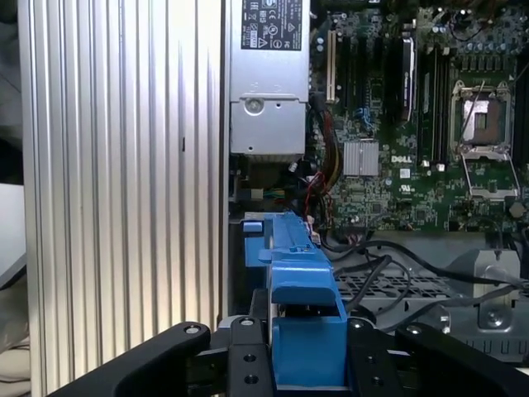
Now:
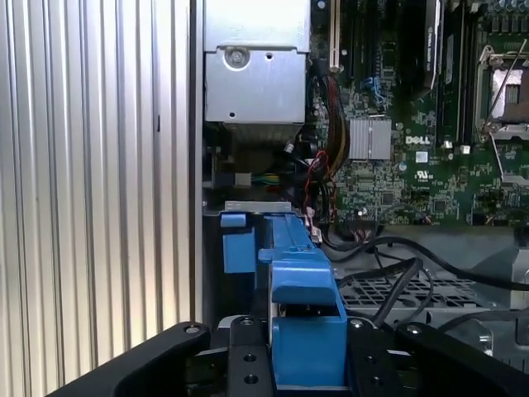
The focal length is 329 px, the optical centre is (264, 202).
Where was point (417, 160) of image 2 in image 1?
[401, 176]
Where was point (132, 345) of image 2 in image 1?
[160, 332]
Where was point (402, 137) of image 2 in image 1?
[389, 157]
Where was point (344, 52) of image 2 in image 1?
[339, 87]
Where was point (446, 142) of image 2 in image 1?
[424, 161]
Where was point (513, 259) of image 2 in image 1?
[475, 258]
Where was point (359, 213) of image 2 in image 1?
[352, 221]
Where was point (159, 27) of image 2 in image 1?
[185, 65]
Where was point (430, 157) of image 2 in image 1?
[412, 173]
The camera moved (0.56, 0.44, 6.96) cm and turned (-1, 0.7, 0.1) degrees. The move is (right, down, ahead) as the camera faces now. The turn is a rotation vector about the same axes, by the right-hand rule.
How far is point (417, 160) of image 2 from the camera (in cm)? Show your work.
Match in image 1: (401, 176)
Lens distortion: small
Without the rotation = (401, 176) rotated by (1, -0.7, -0.1) degrees = (396, 170)
Disparity in x = 396 - 417 = -21 px
Pixels from centre = 396 - 264 = 132 px
Depth = (focal length * move right - pixels from centre * move ahead) / disparity = (329 * 0.56 - 132 * 6.96) / (-21) = (184.24 - 918.72) / (-21) = -734.48 / (-21) = 35.0 cm
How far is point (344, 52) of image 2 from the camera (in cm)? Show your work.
Match in image 1: (339, 87)
Lens distortion: small
Without the rotation = (339, 87) rotated by (1, -0.7, -0.1) degrees = (335, 81)
Disparity in y = 81 - 52 = 29 px
Pixels from centre = 81 - 202 = -121 px
Depth = (focal length * move down - pixels from centre * move ahead) / disparity = (329 * 0.44 - (-121) * 6.96) / 29 = (144.76 - (-842.16)) / 29 = 986.92 / 29 = 34.0 cm
